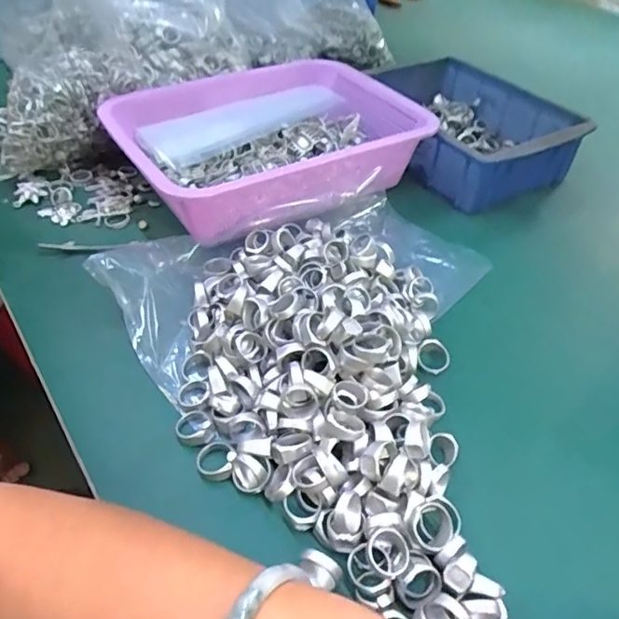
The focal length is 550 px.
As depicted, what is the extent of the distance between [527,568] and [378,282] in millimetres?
234

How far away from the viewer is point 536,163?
1.915ft

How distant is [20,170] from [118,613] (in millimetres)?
507

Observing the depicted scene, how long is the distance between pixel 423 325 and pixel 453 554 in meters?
0.185

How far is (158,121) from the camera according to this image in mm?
588

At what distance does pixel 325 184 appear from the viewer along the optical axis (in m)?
0.560

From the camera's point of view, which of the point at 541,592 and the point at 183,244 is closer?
the point at 541,592

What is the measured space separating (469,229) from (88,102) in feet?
1.378

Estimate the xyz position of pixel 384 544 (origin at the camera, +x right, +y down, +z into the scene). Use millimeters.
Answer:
(42, 132, 306)

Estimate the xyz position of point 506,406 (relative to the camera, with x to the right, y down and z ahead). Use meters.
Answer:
(0.149, 0.073, 0.412)

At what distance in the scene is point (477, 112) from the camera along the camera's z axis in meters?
0.705

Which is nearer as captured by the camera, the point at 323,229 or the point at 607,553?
the point at 607,553

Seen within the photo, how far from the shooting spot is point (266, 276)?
1.452ft

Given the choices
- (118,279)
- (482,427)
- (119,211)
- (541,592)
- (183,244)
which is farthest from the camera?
(119,211)

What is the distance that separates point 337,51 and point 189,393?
0.604 m

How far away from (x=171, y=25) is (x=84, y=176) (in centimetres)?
23.2

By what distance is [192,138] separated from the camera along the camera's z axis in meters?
0.626

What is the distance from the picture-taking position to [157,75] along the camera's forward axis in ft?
2.261

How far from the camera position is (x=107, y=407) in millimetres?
472

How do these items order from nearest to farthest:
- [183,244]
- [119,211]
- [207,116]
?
1. [183,244]
2. [119,211]
3. [207,116]

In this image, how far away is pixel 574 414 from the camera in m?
0.419

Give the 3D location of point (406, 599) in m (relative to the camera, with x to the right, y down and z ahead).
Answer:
(0.053, 0.157, 0.295)
